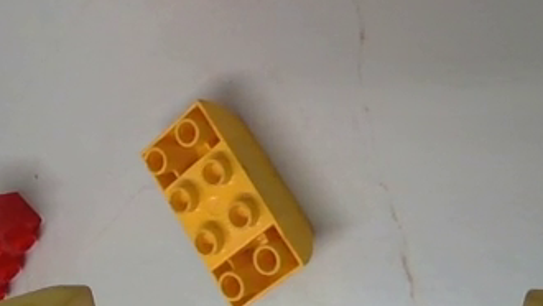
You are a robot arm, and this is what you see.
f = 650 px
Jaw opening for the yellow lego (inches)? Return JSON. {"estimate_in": 1.4}
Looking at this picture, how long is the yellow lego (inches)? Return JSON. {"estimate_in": 2.4}
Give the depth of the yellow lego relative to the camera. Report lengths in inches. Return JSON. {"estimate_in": 8.2}
